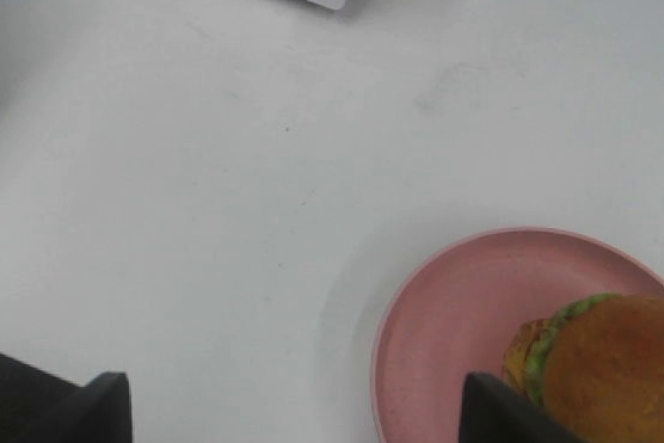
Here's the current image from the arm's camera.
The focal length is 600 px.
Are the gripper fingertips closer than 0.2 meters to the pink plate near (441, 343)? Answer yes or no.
no
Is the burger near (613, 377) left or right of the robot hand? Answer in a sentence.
For the burger near (613, 377), it's right.
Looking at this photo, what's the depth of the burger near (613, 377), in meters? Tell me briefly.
0.270 meters from the camera.
